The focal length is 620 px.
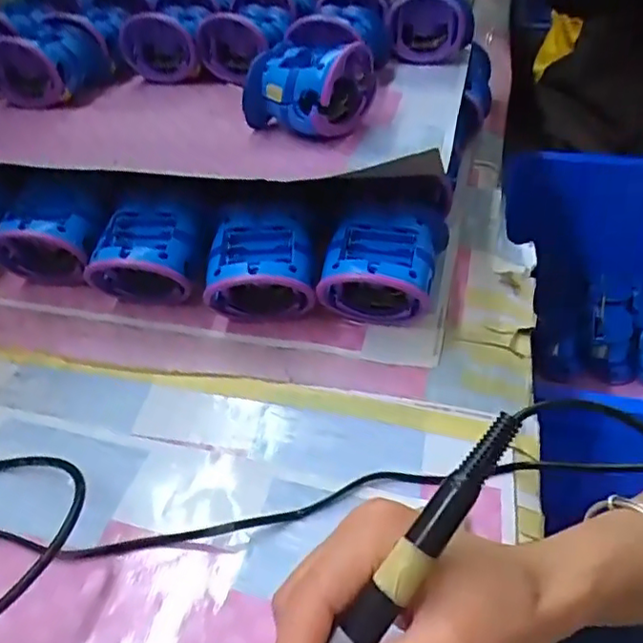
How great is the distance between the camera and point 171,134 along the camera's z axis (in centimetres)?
53.8

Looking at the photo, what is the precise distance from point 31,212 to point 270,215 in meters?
0.20

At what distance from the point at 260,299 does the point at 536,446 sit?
0.22 meters

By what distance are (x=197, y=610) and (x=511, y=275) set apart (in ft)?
1.13

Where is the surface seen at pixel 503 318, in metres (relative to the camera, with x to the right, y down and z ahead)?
(0.141, -0.003, 0.479)

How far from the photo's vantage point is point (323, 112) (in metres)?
0.49

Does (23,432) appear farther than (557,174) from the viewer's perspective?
No

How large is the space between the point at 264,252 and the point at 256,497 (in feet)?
0.61

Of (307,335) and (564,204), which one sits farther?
(564,204)

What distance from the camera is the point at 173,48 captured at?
2.067 feet

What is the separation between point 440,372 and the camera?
0.44 m

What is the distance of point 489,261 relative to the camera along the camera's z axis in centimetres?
50.5

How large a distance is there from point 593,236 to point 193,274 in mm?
669

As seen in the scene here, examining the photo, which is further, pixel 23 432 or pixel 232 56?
pixel 232 56

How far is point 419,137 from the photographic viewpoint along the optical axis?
53.0cm

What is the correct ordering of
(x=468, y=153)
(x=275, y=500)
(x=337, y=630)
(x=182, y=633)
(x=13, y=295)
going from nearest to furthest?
(x=337, y=630)
(x=182, y=633)
(x=275, y=500)
(x=13, y=295)
(x=468, y=153)

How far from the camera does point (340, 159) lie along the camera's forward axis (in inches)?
19.23

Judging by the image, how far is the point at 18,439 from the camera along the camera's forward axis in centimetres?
40.6

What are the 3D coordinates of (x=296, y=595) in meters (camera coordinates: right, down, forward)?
(-0.009, 0.101, 0.227)

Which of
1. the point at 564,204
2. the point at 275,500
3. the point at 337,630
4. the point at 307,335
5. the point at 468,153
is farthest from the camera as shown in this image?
the point at 564,204

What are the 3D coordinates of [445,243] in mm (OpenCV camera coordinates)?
(98, -61, 487)

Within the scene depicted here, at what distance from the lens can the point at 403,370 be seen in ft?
1.46

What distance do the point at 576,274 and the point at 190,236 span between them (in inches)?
26.38
